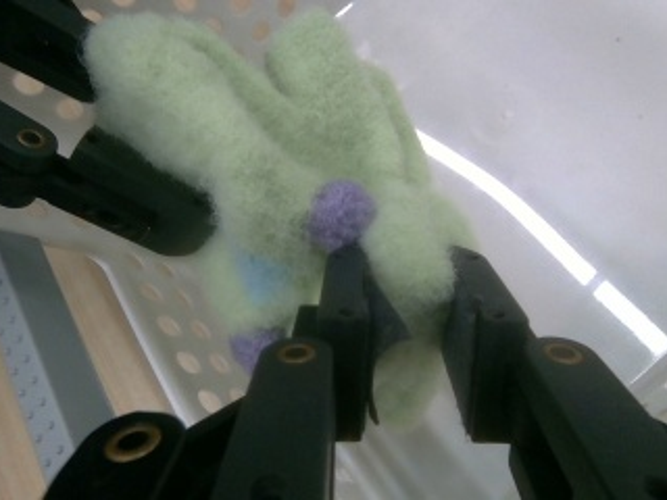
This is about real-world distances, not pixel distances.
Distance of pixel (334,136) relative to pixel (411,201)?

Approx. 2.1 centimeters

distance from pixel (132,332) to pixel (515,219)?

Approx. 16.6 centimeters

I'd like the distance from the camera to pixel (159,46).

Approx. 10.0 centimeters

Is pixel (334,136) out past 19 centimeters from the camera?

No

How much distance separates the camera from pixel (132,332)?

Approx. 20.3 centimeters

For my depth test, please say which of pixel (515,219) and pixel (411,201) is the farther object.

Pixel (515,219)

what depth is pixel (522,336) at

Approx. 7.1 centimeters

